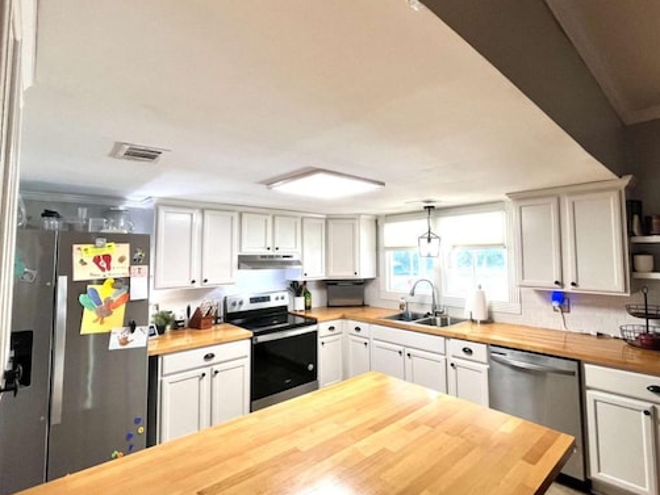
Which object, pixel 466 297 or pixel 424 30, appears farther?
pixel 466 297

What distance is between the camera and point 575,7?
1358 millimetres

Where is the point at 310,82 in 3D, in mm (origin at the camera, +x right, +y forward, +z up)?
(-53, 1023, 500)

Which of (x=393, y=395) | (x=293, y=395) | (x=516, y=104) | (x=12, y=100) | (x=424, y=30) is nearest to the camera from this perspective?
(x=12, y=100)

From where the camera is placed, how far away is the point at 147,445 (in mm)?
2635

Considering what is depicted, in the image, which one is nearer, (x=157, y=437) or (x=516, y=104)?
(x=516, y=104)

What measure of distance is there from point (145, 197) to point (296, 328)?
186cm

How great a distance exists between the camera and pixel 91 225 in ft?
9.04

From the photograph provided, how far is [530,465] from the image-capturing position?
1.19 metres

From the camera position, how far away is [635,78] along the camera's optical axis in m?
1.94

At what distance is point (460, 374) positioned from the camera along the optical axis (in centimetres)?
289

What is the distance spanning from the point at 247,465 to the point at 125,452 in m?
1.75

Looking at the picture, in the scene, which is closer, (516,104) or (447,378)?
(516,104)

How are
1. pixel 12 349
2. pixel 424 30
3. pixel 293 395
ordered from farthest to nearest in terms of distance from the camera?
pixel 293 395, pixel 12 349, pixel 424 30

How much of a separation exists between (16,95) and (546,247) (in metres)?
3.06

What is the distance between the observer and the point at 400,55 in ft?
2.87

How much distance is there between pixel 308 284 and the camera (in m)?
4.55

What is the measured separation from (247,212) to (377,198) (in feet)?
4.65

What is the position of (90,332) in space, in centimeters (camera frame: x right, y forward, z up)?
(-153, 236, -54)

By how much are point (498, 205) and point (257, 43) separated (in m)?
3.06

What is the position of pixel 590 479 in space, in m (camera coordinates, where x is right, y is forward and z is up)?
(1.74, 2.23, -1.54)

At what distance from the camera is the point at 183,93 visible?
112 centimetres

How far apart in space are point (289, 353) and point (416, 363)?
123 centimetres
